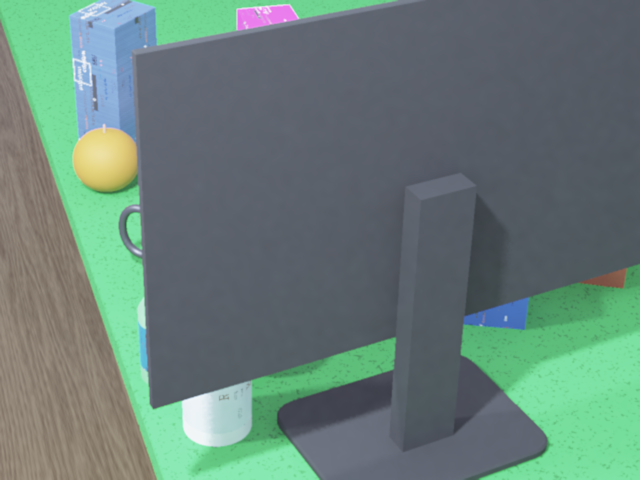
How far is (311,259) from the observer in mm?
1179

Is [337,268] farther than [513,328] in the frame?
No

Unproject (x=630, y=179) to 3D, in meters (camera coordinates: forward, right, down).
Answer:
(1.319, 0.289, -0.056)

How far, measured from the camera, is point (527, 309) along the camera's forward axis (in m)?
1.532

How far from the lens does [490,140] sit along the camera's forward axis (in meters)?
1.210

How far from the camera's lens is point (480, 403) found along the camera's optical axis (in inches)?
54.17

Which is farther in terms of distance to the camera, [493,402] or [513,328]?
[513,328]

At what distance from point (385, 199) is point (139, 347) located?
13.64 inches

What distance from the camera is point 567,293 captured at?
1.560 metres

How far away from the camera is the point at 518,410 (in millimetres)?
1368

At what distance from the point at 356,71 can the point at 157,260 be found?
214 millimetres

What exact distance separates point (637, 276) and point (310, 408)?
44.8 centimetres

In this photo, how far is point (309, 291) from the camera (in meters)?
1.195

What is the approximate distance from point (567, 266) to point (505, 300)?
71 mm

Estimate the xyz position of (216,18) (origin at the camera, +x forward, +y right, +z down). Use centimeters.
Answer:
(218.2, -15.9, -34.1)

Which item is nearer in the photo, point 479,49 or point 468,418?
point 479,49

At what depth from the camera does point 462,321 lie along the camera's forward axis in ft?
4.147
